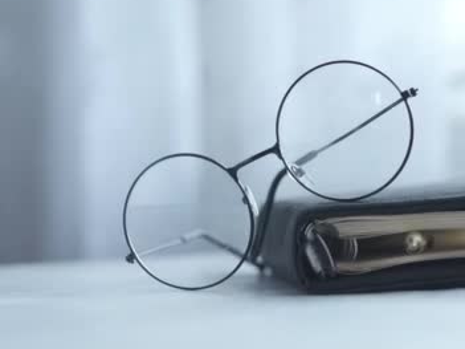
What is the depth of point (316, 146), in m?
0.66
